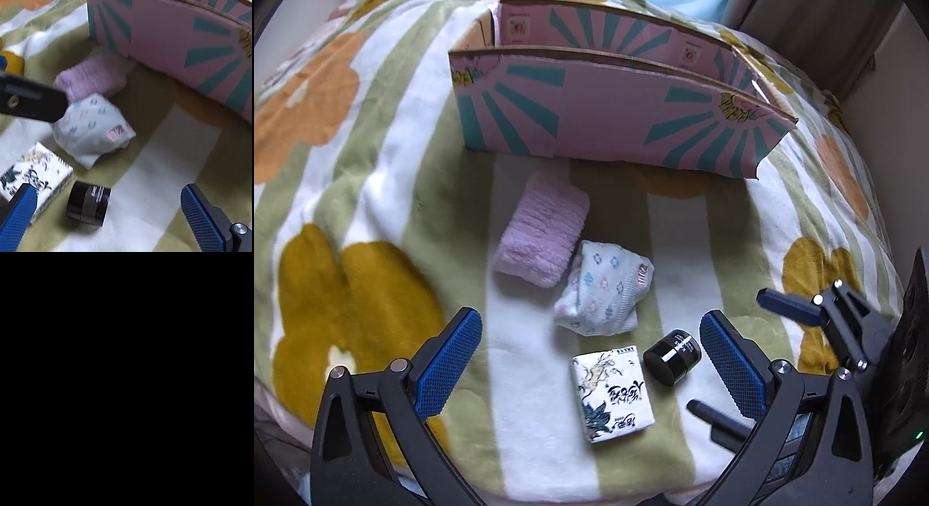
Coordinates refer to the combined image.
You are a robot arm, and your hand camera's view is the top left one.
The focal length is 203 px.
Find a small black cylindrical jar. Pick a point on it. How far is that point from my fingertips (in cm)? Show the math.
Where the fingertips would meet: pixel (111, 187), depth ≈ 12.9 cm
Small black cylindrical jar: pixel (88, 203), depth ≈ 14.8 cm
Ahead = object depth - fingertip depth = 14.8 - 12.9 = 1.9 cm
Right of the fingertips ≈ -1.7 cm
Down from the fingertips ≈ 1.9 cm
Straight-line distance = √(ahead² + right² + down²) = √(1.9² + (-1.7)² + 1.9²) = 3.2 cm
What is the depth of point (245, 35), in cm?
14.0
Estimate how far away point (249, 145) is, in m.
0.185
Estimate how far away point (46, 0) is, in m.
0.390
